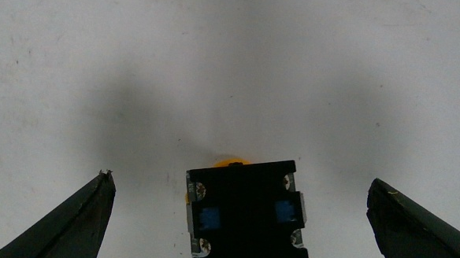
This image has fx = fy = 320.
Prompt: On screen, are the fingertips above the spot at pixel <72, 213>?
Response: yes

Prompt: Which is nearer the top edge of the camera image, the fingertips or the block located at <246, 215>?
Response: the fingertips

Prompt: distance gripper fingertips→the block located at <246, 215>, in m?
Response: ~0.014 m

